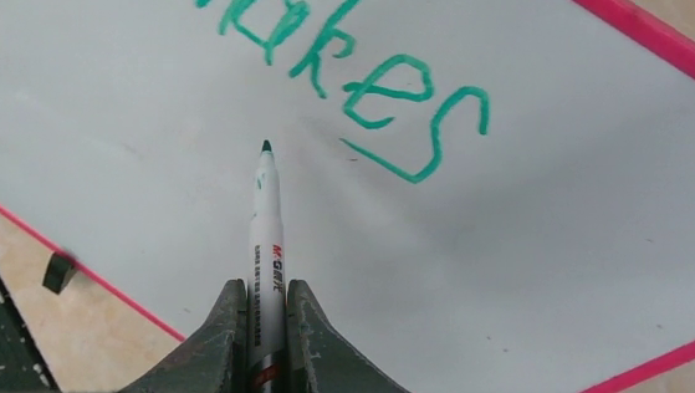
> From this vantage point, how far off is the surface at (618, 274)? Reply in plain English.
That's 18.1 cm.
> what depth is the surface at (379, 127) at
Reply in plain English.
Looks like 18.3 cm.
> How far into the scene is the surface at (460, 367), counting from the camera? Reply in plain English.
23.7 cm, roughly.
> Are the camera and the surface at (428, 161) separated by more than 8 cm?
Yes
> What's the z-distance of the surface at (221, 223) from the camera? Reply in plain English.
Close to 24.5 cm.
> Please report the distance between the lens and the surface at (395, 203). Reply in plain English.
Roughly 19.9 cm.
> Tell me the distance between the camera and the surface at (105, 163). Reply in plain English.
Roughly 25.4 cm from the viewpoint.
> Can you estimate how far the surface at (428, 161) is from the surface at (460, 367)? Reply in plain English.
They're about 10.3 cm apart.
